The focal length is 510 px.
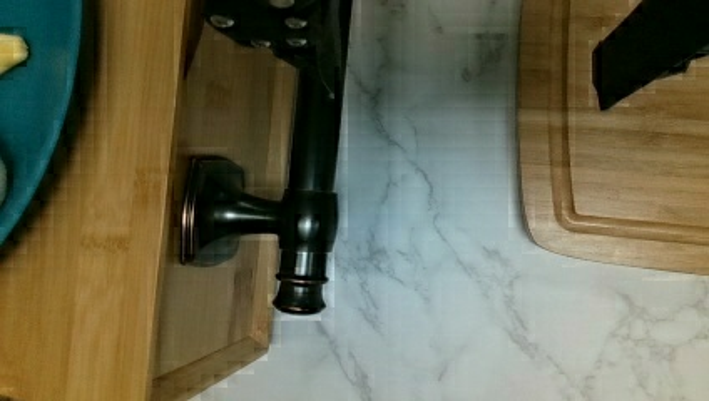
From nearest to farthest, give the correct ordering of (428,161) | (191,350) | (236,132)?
(191,350)
(236,132)
(428,161)

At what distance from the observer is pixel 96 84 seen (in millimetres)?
208

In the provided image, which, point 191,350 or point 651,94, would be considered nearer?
point 191,350

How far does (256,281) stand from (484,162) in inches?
5.90

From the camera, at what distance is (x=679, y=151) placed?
26.2 centimetres

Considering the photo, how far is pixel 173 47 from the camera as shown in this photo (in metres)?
0.201

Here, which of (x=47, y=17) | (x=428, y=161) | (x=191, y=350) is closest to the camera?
(x=47, y=17)

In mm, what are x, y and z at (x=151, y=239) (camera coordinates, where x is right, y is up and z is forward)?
(-81, -17, 200)

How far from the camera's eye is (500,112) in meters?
0.299

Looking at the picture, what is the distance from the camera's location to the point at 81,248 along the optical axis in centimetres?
20.8

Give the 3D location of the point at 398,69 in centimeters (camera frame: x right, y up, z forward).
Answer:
(2.2, 7.6, 31.3)

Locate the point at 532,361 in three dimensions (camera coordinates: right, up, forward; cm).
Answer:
(9.6, -9.4, 29.1)

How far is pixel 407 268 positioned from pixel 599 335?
0.363 ft

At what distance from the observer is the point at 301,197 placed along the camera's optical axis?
22.8cm

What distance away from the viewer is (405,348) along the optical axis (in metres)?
0.307

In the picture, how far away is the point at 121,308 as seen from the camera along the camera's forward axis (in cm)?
20.3

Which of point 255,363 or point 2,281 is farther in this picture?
point 255,363

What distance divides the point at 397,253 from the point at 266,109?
0.375ft

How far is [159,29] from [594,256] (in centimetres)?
23.3

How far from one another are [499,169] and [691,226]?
0.326 ft

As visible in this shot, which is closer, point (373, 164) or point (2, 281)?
point (2, 281)

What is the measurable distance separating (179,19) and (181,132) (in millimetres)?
45

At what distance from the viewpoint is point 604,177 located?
270mm
